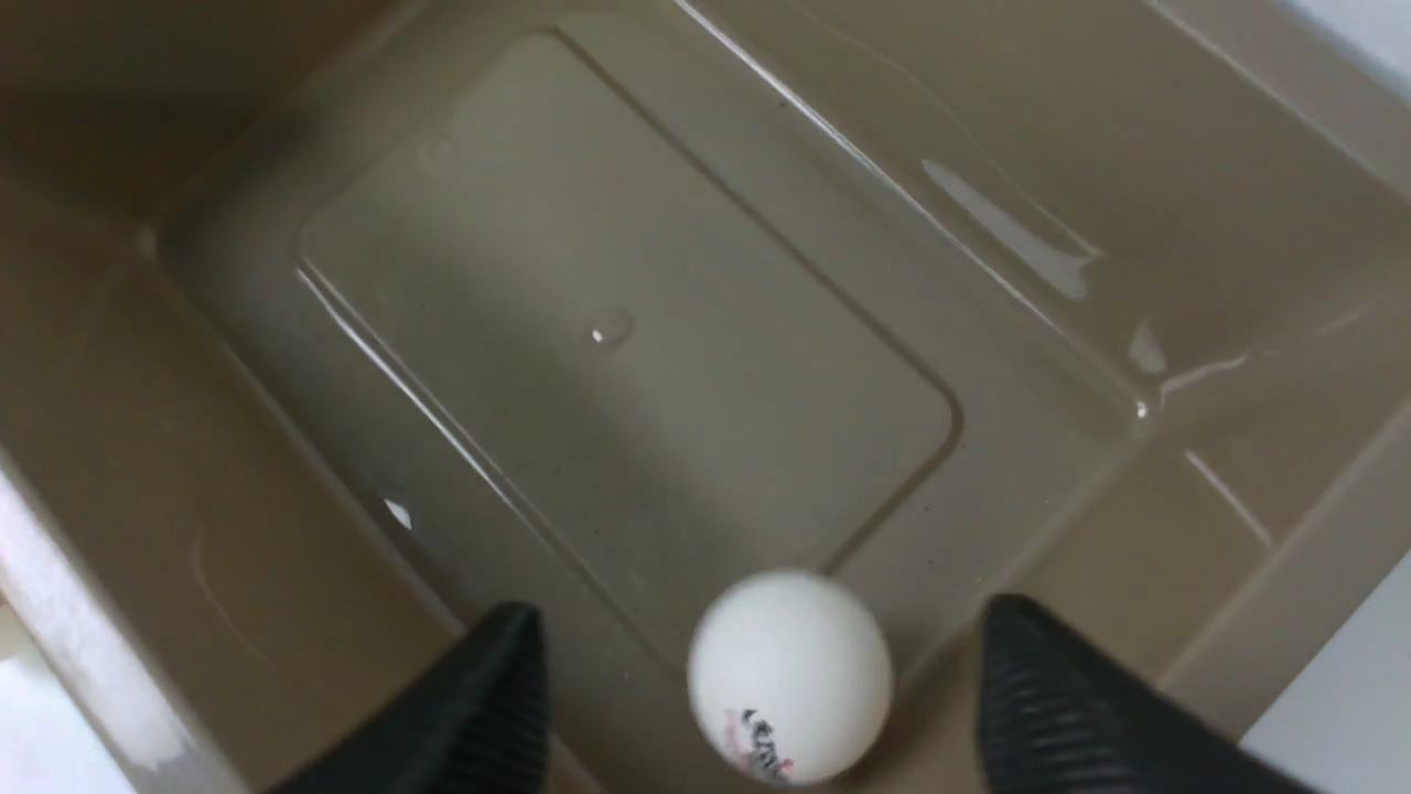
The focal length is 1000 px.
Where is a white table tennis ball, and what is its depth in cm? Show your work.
Location: (790, 663)
Edge pixels: (688, 677), (892, 677)
Size in the image = 892 − 688 = 204 px
True size ≈ 4.3 cm
Distance = focal length × true size ÷ size in the image = 1000 × 4.3 ÷ 204 = 21.1 cm
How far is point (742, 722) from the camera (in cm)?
20.1
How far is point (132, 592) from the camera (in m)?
0.173
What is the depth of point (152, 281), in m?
0.281
